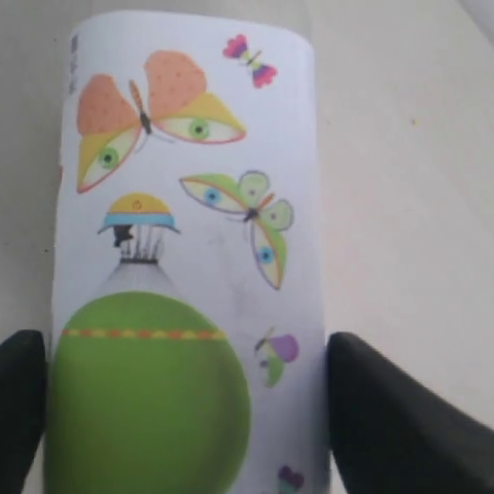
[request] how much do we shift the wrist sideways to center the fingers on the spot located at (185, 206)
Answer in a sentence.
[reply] Measured left/right from the fingertips, the spot located at (185, 206) sits 1 mm to the left.
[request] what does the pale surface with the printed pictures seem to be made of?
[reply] paper or thin card
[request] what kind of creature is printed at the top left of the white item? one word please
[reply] butterfly
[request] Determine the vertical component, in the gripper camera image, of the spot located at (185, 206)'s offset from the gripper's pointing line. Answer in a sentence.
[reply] In end-effector coordinates, the vertical delta from the gripper's pointing axis to the spot located at (185, 206) is 41 mm up.
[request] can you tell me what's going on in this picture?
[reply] a white item printed with colorful butterflies and a big green round shape sits between two dark gripper fingers over a pale surface.
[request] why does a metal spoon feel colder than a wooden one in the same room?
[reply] metal conducts heat away from your hand faster than wood does.
